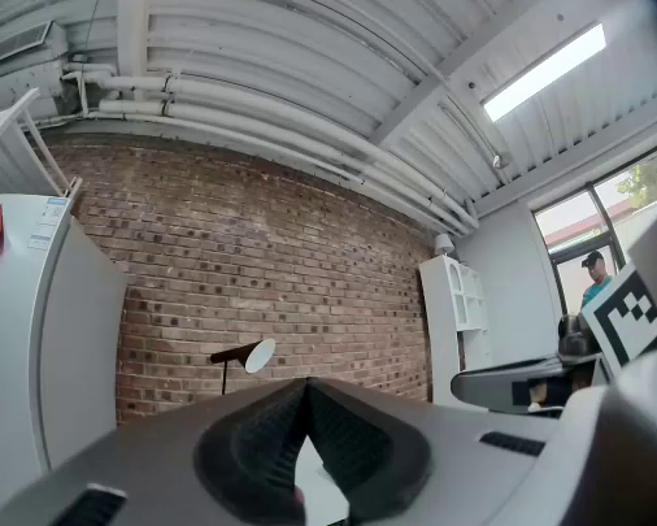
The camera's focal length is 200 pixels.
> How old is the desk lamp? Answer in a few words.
Can't tell from the photo
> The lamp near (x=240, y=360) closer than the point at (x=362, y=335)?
yep
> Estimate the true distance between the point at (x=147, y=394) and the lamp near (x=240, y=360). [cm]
Straight-line distance, the point at (x=147, y=394) to the lamp near (x=240, y=360): 52.0 cm.
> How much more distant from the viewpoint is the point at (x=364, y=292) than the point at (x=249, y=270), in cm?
With the point at (x=249, y=270) set to zero depth, the point at (x=364, y=292) sits at 39.3 cm.
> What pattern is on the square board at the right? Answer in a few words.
Black and white pixelated blocks
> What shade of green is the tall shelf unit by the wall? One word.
White
